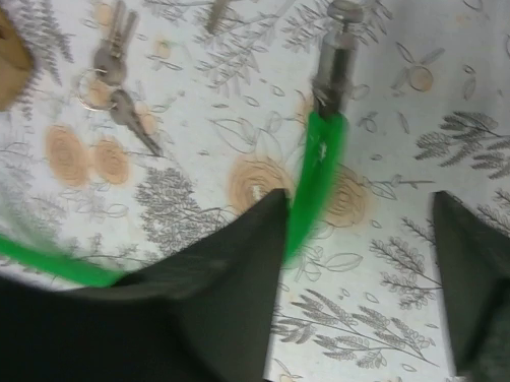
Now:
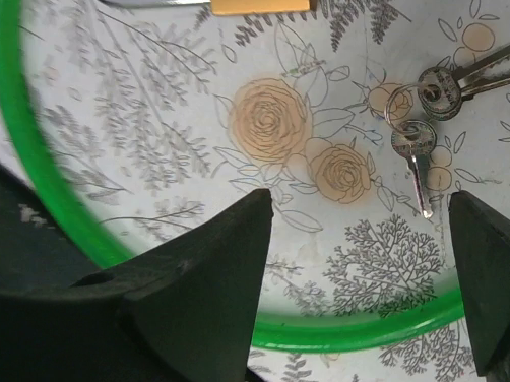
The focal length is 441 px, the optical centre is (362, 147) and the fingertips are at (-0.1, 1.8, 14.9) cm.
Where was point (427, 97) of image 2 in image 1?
[104, 76]
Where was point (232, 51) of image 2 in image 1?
[29, 127]
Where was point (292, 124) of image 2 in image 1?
[75, 149]
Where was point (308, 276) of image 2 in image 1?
[143, 248]
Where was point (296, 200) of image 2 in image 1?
[106, 198]
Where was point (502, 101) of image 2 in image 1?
[138, 42]
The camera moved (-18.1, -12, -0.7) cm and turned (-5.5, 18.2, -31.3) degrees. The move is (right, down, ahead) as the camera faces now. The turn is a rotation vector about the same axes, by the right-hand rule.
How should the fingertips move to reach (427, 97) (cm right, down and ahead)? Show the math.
Same point in image 1: (104, 76)
Lens distortion: small
Corrected for the turn = (104, 76) rotated by (5.5, -18.2, 31.3) degrees = (-21, -202)
Shift in x = -21 − 427 = -448 px
Pixels from centre = -21 − 362 = -383 px
Depth = (focal length × move right − pixels from centre × move ahead) / shift = (441 × (-18.1) − (-383) × (-0.7)) / (-448) = (-7982.1 − 268.1) / (-448) = -8250.2 / (-448) = 18.4 cm
Right of the camera = (x − centre x) × depth / focal length = (427 − 362) × 18.4 / 441 = 2.7 cm
Down from the camera = (y − centre y) × depth / focal length = (97 − 147) × 18.4 / 441 = -2.1 cm
From the fingertips = (right, down, depth) − fingertips = (2.7, -2.1, 18.4) − (-0.1, 1.8, 14.9) = (2.8, -3.9, 3.5) cm
Between the fingers? no
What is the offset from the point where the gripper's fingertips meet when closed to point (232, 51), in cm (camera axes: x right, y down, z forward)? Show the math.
Same point in image 1: (29, 127)
Lens distortion: small
Corrected for the turn = (29, 127) rotated by (5.5, -18.2, 31.3) degrees = (-175, -220)
Shift in x = -175 − 232 = -407 px
Pixels from centre = -175 − 362 = -537 px
Depth = (focal length × move right − pixels from centre × move ahead) / shift = (441 × (-18.1) − (-537) × (-0.7)) / (-407) = (-7982.1 − 375.9) / (-407) = -8358 / (-407) = 20.5 cm
Right of the camera = (x − centre x) × depth / focal length = (232 − 362) × 20.5 / 441 = -6.0 cm
Down from the camera = (y − centre y) × depth / focal length = (51 − 147) × 20.5 / 441 = -4.5 cm
From the fingertips = (right, down, depth) − fingertips = (-6.0, -4.5, 20.5) − (-0.1, 1.8, 14.9) = (-5.9, -6.3, 5.6) cm
Between the fingers? no
